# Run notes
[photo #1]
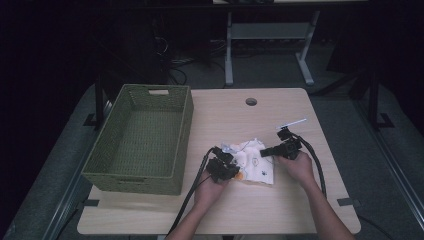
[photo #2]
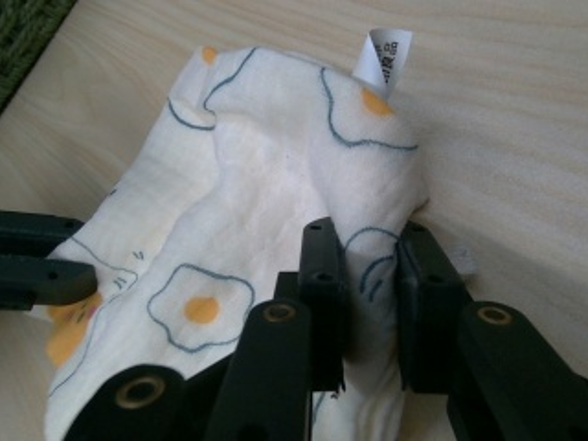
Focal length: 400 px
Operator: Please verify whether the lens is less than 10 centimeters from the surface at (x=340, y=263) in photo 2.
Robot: yep
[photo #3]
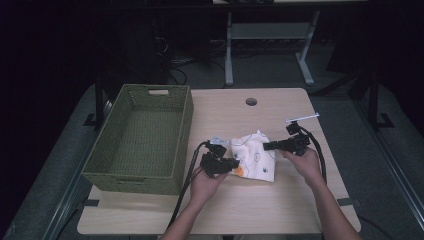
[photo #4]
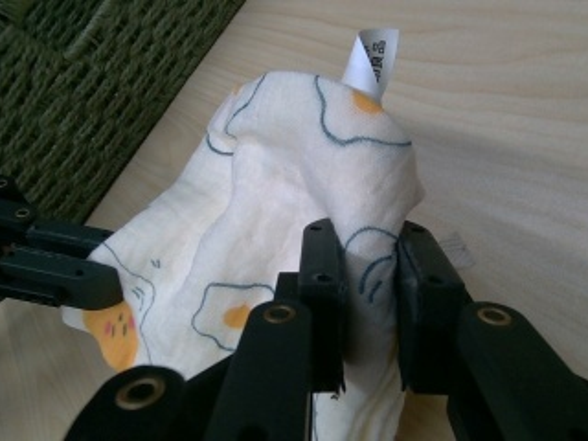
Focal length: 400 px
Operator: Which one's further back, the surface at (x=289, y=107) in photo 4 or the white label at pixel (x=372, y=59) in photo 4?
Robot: white label at pixel (x=372, y=59) in photo 4
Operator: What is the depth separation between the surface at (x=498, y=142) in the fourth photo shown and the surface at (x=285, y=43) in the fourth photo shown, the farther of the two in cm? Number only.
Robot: 11.1
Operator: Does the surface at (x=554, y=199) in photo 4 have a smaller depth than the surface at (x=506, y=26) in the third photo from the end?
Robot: nope
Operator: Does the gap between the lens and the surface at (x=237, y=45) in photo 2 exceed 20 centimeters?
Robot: nope
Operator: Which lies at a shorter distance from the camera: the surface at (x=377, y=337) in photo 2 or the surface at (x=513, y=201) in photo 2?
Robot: surface at (x=377, y=337) in photo 2
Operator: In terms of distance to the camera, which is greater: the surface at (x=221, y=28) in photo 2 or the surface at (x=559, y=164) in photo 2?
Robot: surface at (x=221, y=28) in photo 2
